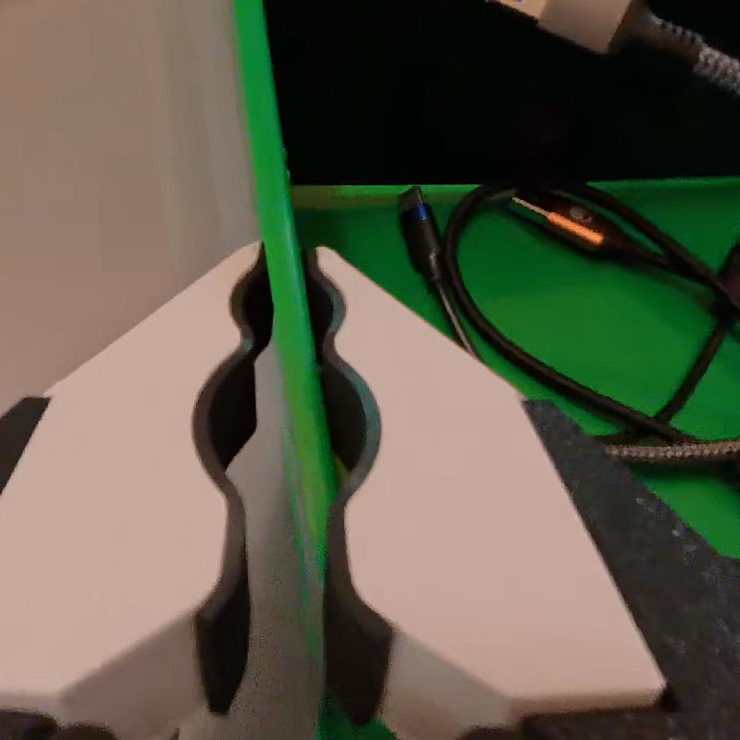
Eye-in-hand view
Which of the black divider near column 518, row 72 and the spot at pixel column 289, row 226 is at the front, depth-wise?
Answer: The spot at pixel column 289, row 226.
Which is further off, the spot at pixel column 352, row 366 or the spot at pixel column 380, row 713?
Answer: The spot at pixel column 352, row 366.
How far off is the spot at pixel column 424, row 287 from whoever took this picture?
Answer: 9.1 inches.
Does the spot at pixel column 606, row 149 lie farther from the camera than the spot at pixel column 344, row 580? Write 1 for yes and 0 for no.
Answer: 1
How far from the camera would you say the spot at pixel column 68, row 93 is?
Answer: 9.5 inches.
